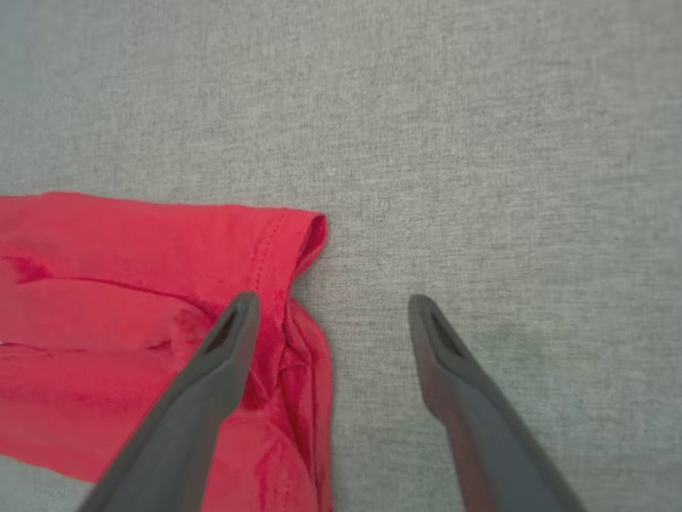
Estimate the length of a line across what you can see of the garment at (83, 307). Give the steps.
Physical size ~ 14.3 cm
Edges: (71, 476), (91, 197)
Size in the image = sqrt((91 - 71)**2 + (476 - 197)**2) = 280 px
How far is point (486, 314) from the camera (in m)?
0.126
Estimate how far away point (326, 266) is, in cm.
14.6
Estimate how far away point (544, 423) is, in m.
0.118
